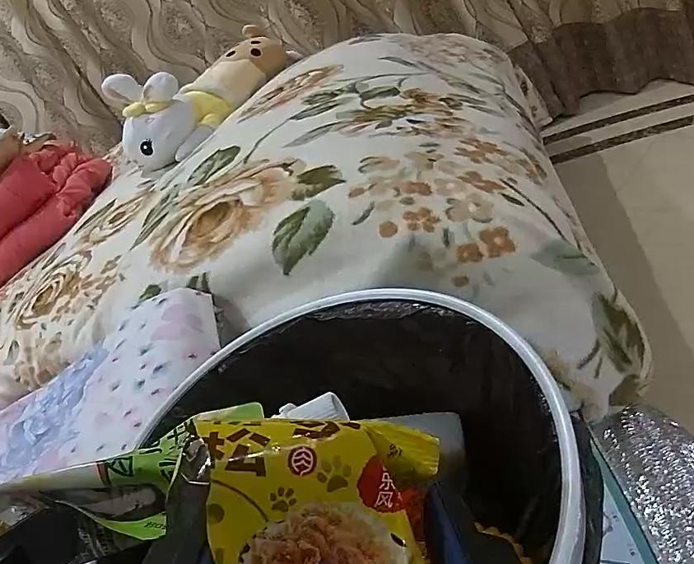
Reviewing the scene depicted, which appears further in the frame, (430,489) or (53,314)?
(53,314)

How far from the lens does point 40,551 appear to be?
0.114m

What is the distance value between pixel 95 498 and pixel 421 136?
42.8cm

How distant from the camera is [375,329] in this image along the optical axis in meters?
0.225

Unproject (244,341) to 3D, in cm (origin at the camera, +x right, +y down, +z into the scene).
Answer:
(-5.1, 2.9, 24.5)

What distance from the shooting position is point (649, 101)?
4.063 feet

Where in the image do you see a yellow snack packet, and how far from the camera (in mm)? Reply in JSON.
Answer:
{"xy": [319, 538], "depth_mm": 88}

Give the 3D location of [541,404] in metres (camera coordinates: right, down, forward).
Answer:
(0.062, 0.037, 0.149)

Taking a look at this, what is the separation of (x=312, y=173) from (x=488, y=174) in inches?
6.18

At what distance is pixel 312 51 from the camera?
133.3 cm

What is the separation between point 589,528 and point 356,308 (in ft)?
0.446

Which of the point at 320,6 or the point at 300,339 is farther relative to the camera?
the point at 320,6

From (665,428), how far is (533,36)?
1226 millimetres

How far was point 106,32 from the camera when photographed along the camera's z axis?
4.481 ft

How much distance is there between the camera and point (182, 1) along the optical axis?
1.302m

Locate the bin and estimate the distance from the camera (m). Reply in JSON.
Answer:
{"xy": [556, 421], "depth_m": 0.137}

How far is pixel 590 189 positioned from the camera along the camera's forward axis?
3.507ft

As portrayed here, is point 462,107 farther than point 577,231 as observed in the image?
Yes

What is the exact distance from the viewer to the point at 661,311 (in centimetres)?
72.8
